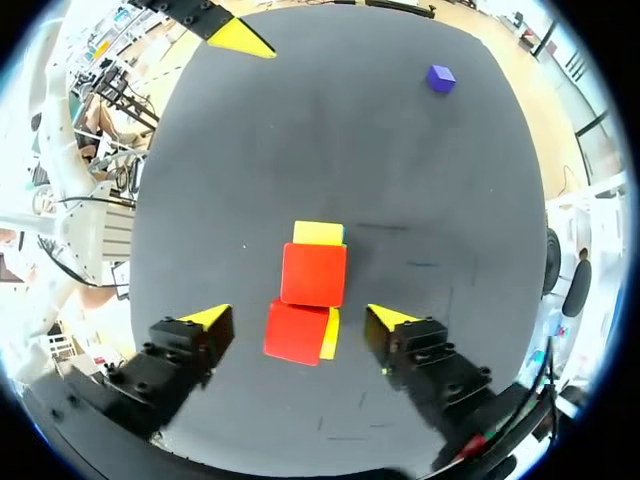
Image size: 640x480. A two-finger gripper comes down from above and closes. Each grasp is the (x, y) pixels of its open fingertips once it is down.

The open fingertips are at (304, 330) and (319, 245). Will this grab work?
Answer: No

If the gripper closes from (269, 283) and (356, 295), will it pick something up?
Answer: Yes

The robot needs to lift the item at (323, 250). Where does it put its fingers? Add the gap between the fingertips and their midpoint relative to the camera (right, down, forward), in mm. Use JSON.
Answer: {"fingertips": [[269, 282], [354, 305]], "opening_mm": 55, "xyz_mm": [3, 38, 126]}

